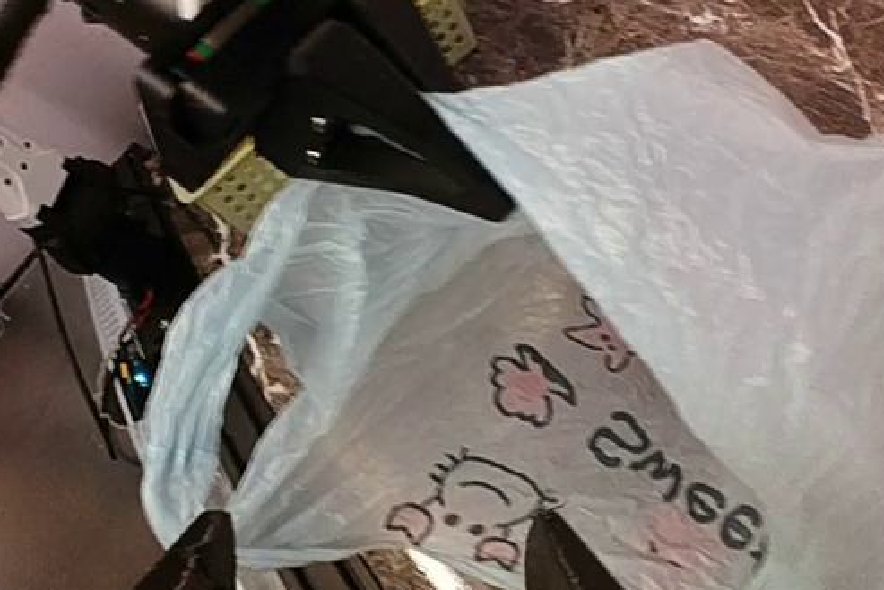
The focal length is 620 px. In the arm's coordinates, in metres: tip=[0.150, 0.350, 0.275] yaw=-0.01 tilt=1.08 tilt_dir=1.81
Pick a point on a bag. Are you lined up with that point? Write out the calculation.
Bag: pixel (703, 354)
Where the gripper would land if lowered straight down: (585, 560)
Error right in the image: about 0.060 m
Error up in the image: about 0.035 m
Image right, in the arm's axes = (cos(yaw), sin(yaw)) = (cos(-0.01), sin(-0.01)) = (1.000, -0.010)
Image up, in the arm's axes = (-sin(yaw), cos(yaw)) = (0.010, 1.000)
Move = error right * image right + error up * image up = 0.060 * (1.000, -0.010) + 0.035 * (0.010, 1.000) = (0.060, 0.034) m
Target = tip + move = (0.150, 0.350) + (0.060, 0.034) = (0.210, 0.384) m
Distance to move = sqrt(0.060^2 + 0.034^2) = 0.069 m
Lined up (within 0.02 m)? 0.069 >= 0.02, so no
